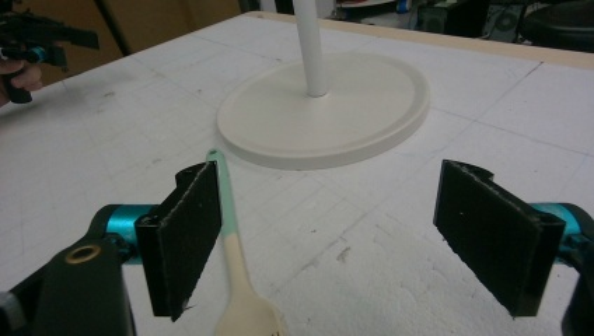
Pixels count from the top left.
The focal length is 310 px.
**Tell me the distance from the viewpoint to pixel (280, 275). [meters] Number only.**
0.167

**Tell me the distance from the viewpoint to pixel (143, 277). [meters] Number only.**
0.184

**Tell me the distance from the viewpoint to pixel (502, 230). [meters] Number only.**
0.071

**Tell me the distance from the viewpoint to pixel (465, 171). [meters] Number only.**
0.087

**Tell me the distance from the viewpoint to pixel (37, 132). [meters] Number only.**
0.385

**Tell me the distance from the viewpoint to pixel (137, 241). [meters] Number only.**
0.067

